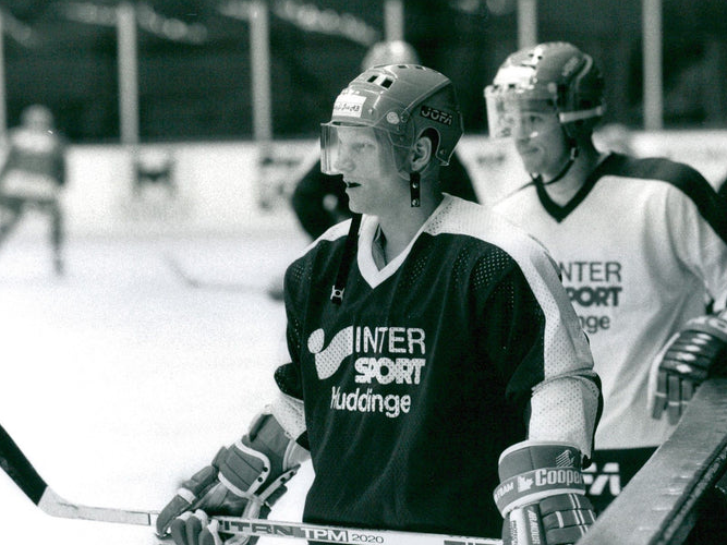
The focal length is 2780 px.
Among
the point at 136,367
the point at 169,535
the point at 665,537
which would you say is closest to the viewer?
the point at 665,537

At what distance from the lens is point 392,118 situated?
150 inches

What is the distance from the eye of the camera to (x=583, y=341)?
367cm

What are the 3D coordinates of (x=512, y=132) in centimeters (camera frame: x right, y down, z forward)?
(32, -30, 598)

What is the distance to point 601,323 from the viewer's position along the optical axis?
6.09 m

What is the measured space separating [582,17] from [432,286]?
25139 millimetres

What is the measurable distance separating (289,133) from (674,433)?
25729 mm

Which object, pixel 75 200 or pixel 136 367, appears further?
pixel 75 200

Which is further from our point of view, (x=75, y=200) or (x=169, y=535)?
(x=75, y=200)

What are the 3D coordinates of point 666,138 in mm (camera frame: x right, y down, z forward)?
(3066, -1351, 28156)

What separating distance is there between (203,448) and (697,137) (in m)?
18.7

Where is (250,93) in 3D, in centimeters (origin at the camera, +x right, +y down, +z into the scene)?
(-122, -193, 2994)

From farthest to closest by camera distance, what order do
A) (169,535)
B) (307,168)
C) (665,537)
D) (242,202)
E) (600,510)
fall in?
(242,202) > (307,168) > (600,510) > (169,535) > (665,537)

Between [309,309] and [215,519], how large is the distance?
1.25ft

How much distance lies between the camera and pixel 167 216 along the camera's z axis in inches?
1128

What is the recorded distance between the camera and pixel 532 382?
3541 mm

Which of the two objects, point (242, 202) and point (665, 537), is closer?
point (665, 537)

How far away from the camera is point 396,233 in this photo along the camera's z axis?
3897mm

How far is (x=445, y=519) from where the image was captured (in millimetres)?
3692

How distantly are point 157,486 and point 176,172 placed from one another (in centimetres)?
2054

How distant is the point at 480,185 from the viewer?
27.7 metres

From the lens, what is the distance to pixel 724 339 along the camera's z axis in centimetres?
533

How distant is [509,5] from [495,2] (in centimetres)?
17
